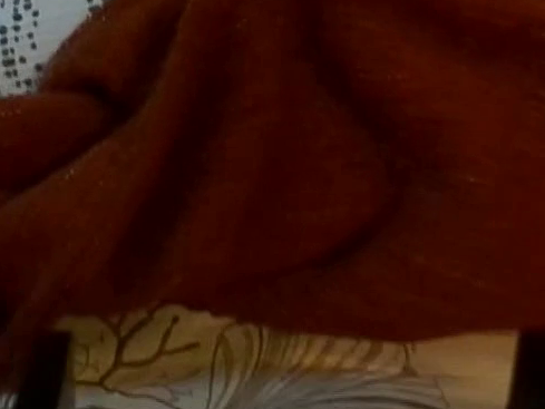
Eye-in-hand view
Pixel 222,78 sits forty-three centimetres from the camera.
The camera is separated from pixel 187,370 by forty-two centimetres.
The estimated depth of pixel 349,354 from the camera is forty-two centimetres.
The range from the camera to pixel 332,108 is forty-five centimetres.
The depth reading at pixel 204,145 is forty-three centimetres.
